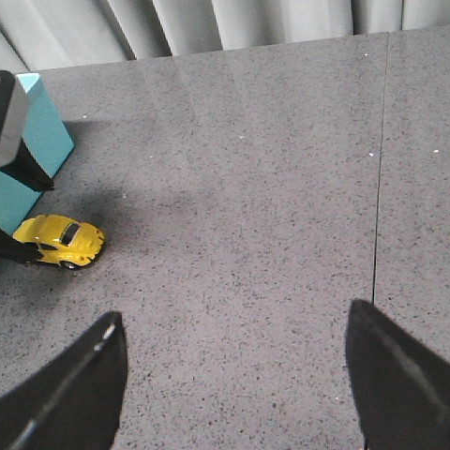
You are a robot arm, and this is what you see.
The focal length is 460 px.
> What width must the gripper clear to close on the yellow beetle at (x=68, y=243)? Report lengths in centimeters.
About 4.6 cm
